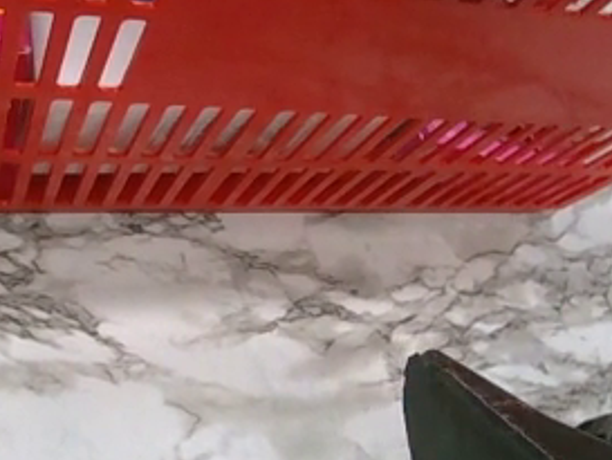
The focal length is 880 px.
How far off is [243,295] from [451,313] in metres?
0.123

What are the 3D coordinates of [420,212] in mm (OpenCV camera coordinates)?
(63, -10, 510)

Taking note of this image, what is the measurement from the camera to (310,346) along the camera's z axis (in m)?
0.439

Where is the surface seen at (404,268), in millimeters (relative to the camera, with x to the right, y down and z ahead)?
(52, 21, 490)

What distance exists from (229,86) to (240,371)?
149 millimetres

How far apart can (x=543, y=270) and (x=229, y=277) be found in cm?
20.3

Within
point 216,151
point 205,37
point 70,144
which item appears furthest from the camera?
point 216,151

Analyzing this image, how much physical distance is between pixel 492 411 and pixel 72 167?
0.939 feet

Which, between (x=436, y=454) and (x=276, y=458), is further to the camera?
(x=276, y=458)

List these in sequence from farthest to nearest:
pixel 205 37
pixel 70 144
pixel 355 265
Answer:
1. pixel 355 265
2. pixel 70 144
3. pixel 205 37

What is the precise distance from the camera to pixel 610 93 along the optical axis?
40.2cm

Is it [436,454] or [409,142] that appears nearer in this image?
[436,454]

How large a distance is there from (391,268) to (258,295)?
0.276ft

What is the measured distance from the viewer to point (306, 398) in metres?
0.424

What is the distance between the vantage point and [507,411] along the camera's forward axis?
114 mm

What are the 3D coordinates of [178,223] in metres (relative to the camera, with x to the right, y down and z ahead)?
(-0.065, -0.003, 0.438)

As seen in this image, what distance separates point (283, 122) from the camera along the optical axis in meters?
0.367

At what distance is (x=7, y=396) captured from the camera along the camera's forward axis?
35.8cm

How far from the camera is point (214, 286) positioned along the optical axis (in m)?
0.430

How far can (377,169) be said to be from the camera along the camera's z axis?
0.428m

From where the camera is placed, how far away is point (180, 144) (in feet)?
1.206

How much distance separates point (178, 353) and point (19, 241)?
90 mm

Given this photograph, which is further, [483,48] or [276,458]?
[276,458]
